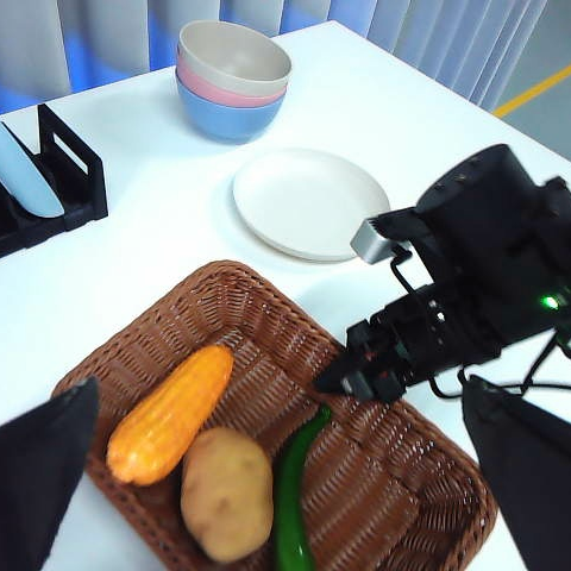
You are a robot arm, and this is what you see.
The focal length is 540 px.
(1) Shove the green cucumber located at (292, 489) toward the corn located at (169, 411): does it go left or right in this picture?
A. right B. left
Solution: B
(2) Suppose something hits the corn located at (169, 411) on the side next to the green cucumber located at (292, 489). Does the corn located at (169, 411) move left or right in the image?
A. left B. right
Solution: A
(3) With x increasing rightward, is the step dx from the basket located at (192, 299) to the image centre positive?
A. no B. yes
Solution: B
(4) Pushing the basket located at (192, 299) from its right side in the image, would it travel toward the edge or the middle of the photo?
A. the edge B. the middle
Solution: A
